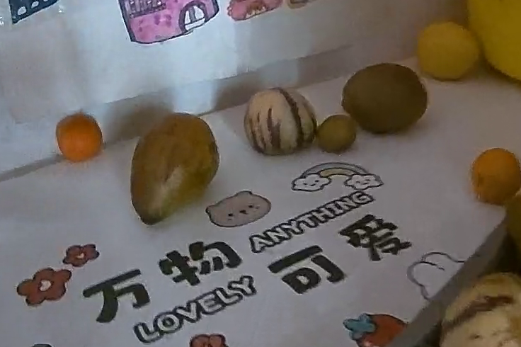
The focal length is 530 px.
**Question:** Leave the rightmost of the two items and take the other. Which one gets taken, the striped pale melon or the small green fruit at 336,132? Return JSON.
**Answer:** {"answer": "the small green fruit"}

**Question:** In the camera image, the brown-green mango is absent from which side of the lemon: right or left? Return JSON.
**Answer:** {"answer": "right"}

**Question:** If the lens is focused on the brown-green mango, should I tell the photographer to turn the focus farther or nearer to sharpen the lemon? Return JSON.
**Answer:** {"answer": "farther"}

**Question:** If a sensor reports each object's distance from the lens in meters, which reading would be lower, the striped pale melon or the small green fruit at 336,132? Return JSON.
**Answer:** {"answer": "the striped pale melon"}

